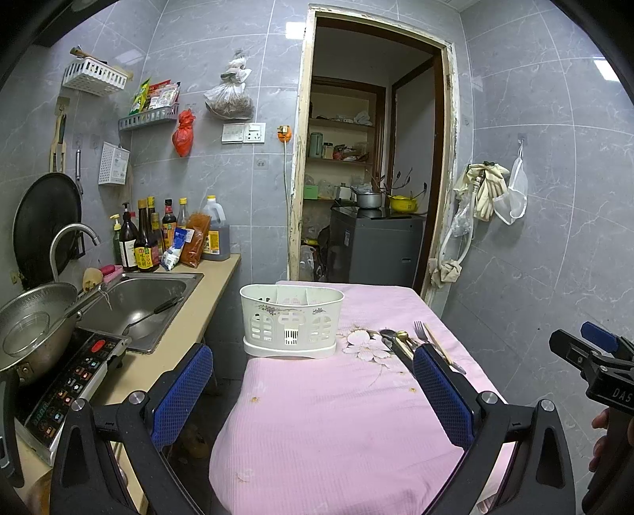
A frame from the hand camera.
<question>Depth-wise, which is further back, the spot at pixel column 433, row 107 or the spot at pixel column 445, row 178?
A: the spot at pixel column 433, row 107 B: the spot at pixel column 445, row 178</question>
<answer>A</answer>
<question>Say the depth of the spot at pixel column 214, row 224.
A: 23.8 cm B: 84.6 cm C: 44.8 cm D: 159.6 cm</question>
<answer>B</answer>
<question>Give me the difference in range between the spot at pixel column 219, row 392 and the spot at pixel column 134, row 182, the first being farther.
A: 35.3 cm B: 23.5 cm</question>
<answer>A</answer>
<question>Please report the distance between the lens and the spot at pixel column 422, row 82.
A: 254.2 cm B: 539.3 cm C: 119.8 cm</question>
<answer>C</answer>
<question>If you stretched a string from the spot at pixel column 433, row 107 straight to the spot at pixel column 214, row 224, how long would it be?
A: 210.8 cm B: 149.3 cm C: 297.6 cm</question>
<answer>B</answer>
<question>What is the direct line distance between the spot at pixel column 188, row 227 and the spot at pixel column 219, row 392?
A: 87.4 cm B: 41.3 cm C: 184.8 cm</question>
<answer>A</answer>
<question>I need the actual distance from the spot at pixel column 134, row 182 to the spot at pixel column 445, row 178, not the on-screen one.
A: 472.0 cm B: 259.3 cm C: 142.5 cm</question>
<answer>C</answer>
<question>I'm checking: the spot at pixel column 188, row 227 further than 40 cm from the camera?
A: Yes B: No</question>
<answer>A</answer>
